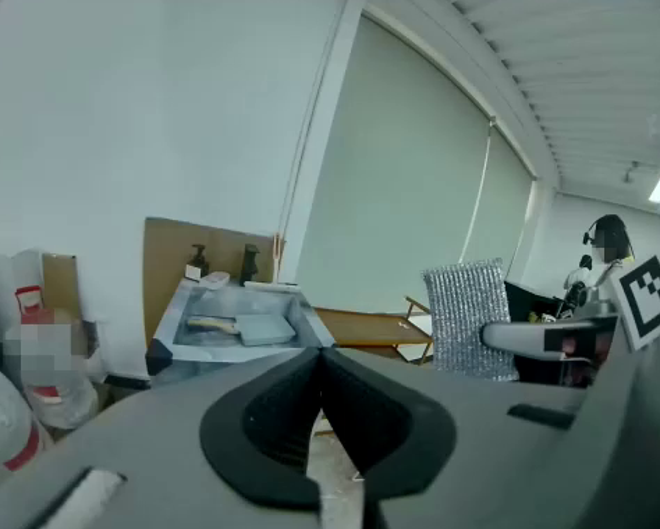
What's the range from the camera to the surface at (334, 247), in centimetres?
about 120.9 cm
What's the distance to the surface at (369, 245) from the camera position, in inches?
about 51.9 in
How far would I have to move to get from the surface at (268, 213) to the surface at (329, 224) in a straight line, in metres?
about 0.372 m
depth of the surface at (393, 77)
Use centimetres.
about 103.1 cm
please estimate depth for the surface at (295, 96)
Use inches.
about 30.5 in
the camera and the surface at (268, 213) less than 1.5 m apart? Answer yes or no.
yes
